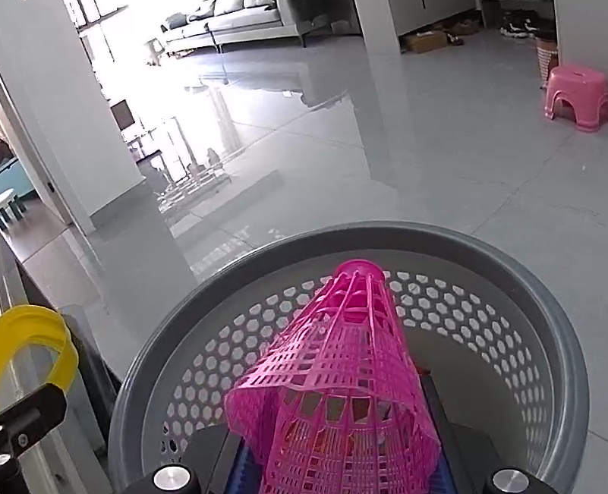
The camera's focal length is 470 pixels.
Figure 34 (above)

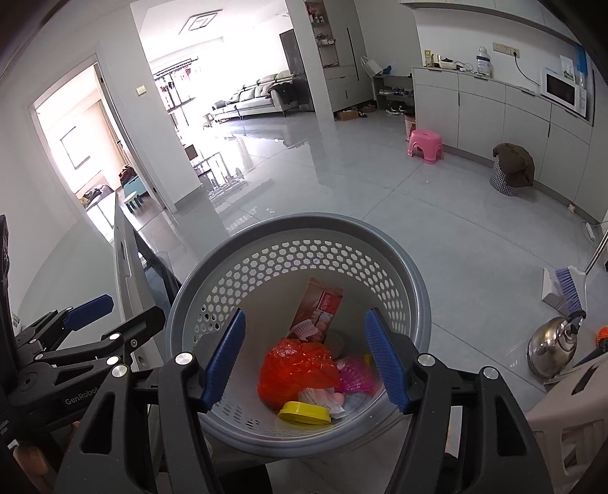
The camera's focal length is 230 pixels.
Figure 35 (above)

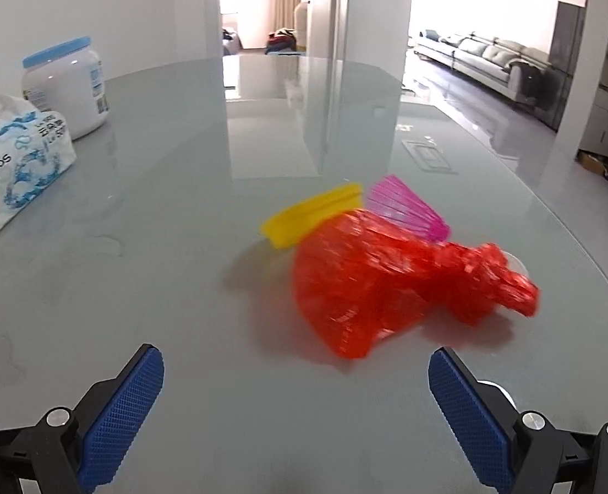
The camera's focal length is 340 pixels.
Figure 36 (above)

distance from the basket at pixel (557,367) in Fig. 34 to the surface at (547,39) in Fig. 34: 8.5 feet.
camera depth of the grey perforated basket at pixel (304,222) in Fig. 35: 1.0 feet.
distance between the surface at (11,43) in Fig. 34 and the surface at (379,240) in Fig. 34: 7.4 feet.
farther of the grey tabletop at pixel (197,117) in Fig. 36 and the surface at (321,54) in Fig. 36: The surface at (321,54) in Fig. 36.
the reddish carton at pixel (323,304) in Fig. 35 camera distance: 1.1 feet.
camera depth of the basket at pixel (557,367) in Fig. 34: 0.6 feet.
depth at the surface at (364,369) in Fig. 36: 0.6 feet.
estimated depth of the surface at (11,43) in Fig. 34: 5.8 feet.
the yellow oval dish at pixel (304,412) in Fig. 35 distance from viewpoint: 0.8 feet.
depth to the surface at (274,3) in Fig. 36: 14.8 feet.
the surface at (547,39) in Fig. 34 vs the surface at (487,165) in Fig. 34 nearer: The surface at (487,165) in Fig. 34.
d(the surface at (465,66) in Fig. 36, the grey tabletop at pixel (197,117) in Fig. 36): 17.7 feet.
